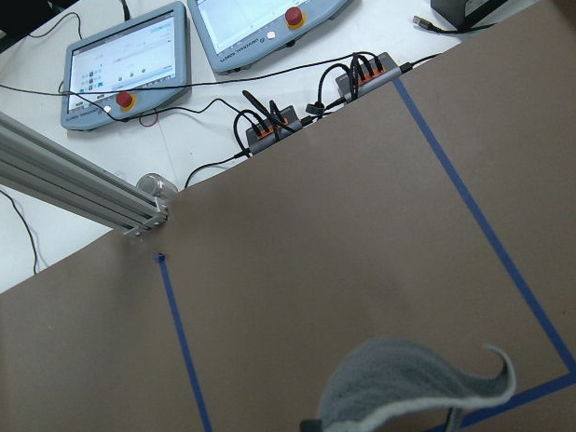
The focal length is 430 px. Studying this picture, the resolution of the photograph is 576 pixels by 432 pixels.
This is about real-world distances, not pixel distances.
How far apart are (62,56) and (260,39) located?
0.53m

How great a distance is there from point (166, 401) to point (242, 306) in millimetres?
154

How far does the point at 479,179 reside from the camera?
0.50 meters

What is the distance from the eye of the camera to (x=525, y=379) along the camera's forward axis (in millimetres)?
431

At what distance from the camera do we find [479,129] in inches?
20.45

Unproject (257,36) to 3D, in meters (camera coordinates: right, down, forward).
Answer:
(-0.055, -0.325, 0.776)

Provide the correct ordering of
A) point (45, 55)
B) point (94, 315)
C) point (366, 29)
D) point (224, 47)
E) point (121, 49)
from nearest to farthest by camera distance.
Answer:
point (94, 315)
point (366, 29)
point (224, 47)
point (121, 49)
point (45, 55)

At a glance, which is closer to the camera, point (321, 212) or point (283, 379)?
point (283, 379)

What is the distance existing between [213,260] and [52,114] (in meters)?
0.62

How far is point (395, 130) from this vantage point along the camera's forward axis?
0.55 m

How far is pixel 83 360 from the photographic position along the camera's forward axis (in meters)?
0.61

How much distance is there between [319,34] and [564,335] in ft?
1.96

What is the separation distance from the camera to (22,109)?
987mm

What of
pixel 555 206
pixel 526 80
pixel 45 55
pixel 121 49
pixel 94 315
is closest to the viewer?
pixel 555 206

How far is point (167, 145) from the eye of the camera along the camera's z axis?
0.81 metres

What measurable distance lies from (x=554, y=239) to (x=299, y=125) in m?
0.39

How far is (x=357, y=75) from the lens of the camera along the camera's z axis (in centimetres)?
63.3

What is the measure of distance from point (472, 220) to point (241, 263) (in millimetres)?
289

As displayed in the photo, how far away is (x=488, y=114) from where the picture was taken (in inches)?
20.52

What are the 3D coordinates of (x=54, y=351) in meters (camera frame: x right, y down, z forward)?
(-0.342, 0.199, 0.631)

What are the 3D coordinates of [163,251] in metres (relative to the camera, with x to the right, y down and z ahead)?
(-0.178, 0.051, 0.618)

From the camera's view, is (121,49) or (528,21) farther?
(121,49)

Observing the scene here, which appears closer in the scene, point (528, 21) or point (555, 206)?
point (555, 206)
